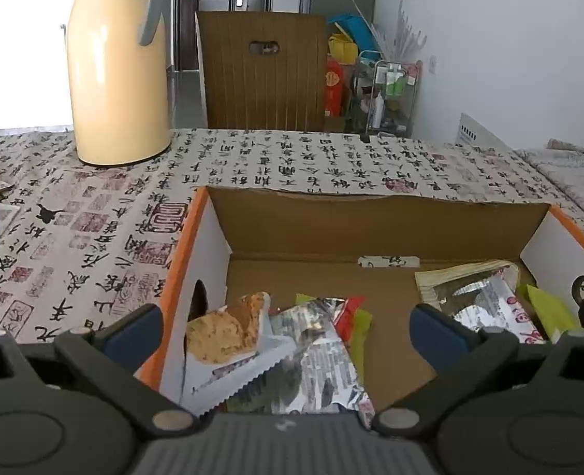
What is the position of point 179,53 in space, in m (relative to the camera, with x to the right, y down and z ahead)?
(-1.284, -2.078, 3.919)

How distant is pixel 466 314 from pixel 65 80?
9.470 ft

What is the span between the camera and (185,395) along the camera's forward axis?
0.18 metres

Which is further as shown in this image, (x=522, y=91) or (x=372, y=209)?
(x=522, y=91)

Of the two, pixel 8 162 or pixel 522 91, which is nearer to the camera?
pixel 8 162

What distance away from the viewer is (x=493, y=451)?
0.159 feet

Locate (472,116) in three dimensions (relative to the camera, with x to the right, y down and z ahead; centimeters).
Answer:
(72.9, -47.6, 138.3)

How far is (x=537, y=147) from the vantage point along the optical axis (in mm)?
999

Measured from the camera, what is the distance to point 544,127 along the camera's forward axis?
953mm

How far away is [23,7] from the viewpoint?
1.87m

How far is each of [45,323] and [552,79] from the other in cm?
126.6

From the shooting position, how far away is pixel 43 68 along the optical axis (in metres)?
2.17

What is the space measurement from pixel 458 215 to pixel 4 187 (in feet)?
1.72

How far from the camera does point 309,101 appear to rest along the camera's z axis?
1.14m

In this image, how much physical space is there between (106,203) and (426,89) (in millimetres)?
1811

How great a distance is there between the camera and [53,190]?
1.328ft

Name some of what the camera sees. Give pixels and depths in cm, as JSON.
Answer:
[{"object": "cardboard box", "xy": [378, 223], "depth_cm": 32.0}]

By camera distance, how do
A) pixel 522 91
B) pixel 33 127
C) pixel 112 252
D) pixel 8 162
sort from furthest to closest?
pixel 33 127 → pixel 522 91 → pixel 8 162 → pixel 112 252
